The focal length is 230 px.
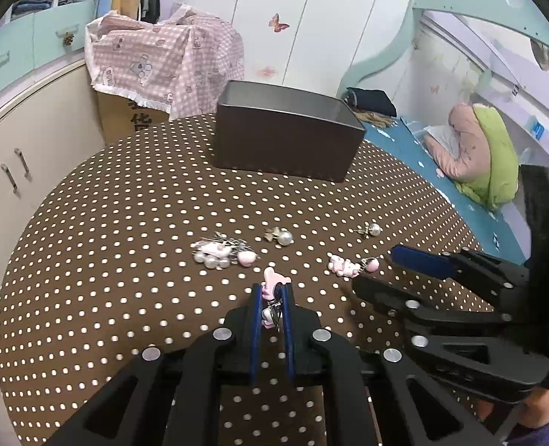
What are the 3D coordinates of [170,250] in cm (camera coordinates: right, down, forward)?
(-7.6, 2.0, 15.6)

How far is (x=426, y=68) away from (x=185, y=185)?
1.904 metres

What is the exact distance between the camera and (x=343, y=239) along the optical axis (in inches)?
7.71

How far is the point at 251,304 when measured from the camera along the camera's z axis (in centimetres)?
9.7

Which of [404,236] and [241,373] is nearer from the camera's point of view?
[241,373]

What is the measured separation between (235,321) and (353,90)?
5.020 ft

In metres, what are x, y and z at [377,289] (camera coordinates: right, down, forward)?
(0.065, 0.042, 0.132)

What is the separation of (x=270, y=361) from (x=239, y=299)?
1.79 inches

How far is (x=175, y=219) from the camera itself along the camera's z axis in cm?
17.5

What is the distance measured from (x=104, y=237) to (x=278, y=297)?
0.147 meters

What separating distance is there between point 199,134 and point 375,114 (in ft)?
4.397

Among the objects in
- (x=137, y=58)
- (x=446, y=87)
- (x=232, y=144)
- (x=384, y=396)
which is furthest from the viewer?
(x=446, y=87)

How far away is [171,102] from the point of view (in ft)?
2.145

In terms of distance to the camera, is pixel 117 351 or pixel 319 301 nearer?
pixel 117 351

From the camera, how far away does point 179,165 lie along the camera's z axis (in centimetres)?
22.1

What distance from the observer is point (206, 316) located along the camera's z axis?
5.17 inches

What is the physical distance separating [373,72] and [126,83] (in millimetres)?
1472

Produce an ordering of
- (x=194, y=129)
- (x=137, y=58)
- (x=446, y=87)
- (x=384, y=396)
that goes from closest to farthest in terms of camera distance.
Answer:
(x=384, y=396)
(x=194, y=129)
(x=137, y=58)
(x=446, y=87)

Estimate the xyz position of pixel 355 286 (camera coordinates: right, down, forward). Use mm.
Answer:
(55, 43, 146)

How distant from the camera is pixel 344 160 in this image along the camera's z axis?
228mm

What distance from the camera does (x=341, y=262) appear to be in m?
0.172

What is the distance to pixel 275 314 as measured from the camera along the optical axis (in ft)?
0.395

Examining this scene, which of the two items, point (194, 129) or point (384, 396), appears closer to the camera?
point (384, 396)
